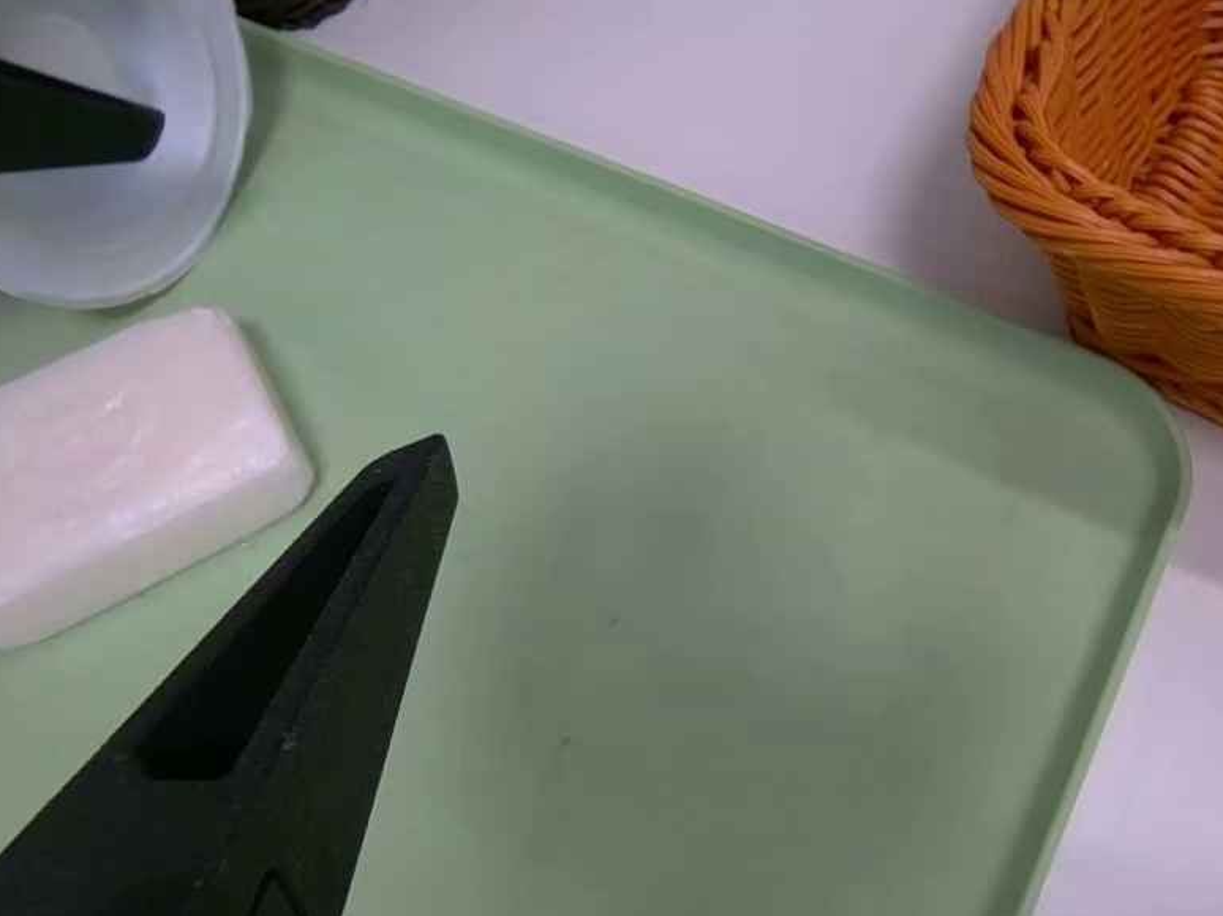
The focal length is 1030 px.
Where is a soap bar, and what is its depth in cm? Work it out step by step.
Location: (119, 463)
Edges: (42, 368), (146, 587)
Size in the image = sqrt((146 - 42)^2 + (587 - 368)^2) = 242 px
Actual size ≈ 6.1 cm
Depth = focal length * actual size / size in the image = 1030 * 6.1 / 242 = 26.0 cm
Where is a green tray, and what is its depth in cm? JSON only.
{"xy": [820, 491], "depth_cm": 27.0}
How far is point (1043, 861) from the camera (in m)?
0.219
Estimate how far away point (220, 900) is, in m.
0.066
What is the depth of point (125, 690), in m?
0.247
